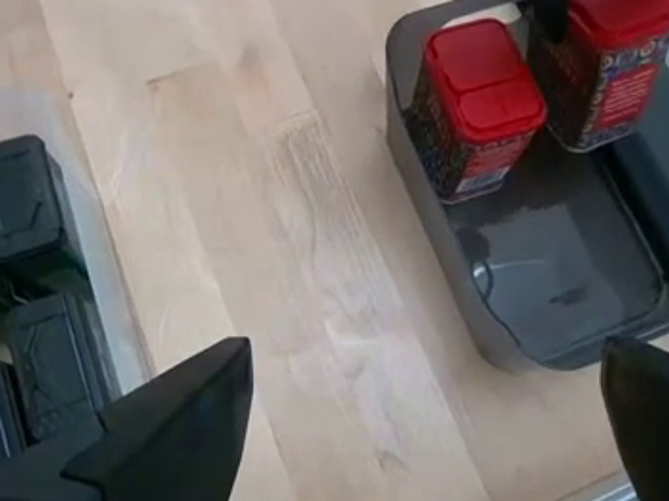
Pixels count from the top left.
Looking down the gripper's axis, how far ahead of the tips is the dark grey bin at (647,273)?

approximately 24.6 cm

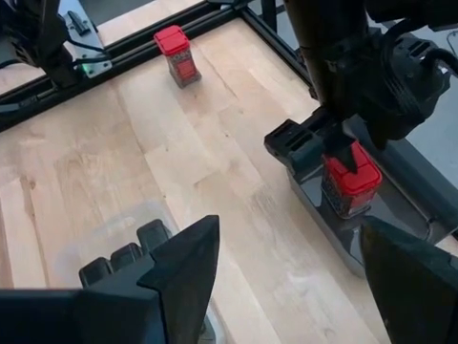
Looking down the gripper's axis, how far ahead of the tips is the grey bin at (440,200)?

approximately 22.9 cm

